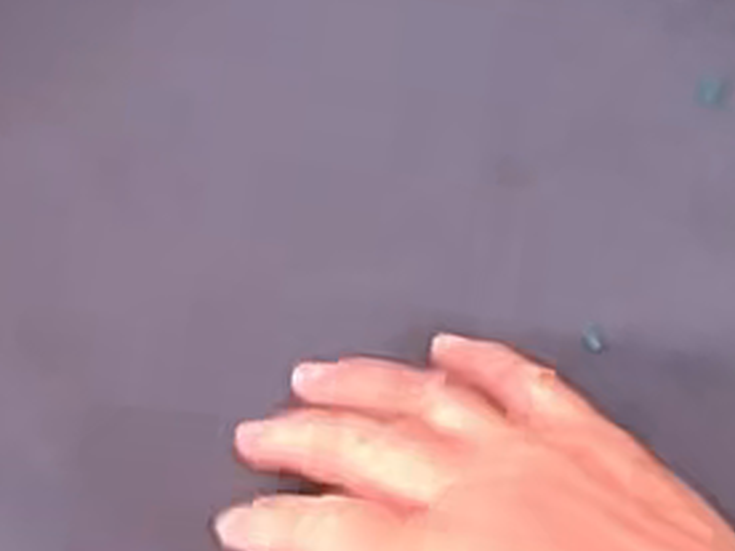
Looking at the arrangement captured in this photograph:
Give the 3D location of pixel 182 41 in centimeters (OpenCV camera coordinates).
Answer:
(-5.6, -7.1, 50.9)

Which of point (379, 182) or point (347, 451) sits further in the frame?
point (379, 182)

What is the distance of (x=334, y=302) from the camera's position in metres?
0.471

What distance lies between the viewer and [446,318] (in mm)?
465

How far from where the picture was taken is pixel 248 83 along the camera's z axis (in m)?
0.502

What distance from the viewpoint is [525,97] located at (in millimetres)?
491

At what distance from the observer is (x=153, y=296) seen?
18.72 inches

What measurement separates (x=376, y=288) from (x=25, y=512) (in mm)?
111

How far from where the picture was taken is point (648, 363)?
0.451 meters

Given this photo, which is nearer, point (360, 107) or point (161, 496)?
point (161, 496)

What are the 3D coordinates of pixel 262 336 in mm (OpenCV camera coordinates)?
(-29, 17, 468)

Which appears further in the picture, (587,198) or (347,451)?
(587,198)

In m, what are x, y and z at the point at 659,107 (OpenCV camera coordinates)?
(0.086, -0.049, 0.483)

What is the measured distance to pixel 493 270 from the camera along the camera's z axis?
47.0 centimetres

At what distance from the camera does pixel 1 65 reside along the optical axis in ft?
1.647

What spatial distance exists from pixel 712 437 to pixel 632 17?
13.6 cm

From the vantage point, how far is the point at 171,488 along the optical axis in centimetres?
44.9

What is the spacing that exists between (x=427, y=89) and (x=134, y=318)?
0.358ft

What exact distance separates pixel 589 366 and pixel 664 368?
0.020 m

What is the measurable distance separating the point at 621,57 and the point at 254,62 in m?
0.111

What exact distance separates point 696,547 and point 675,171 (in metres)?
0.134
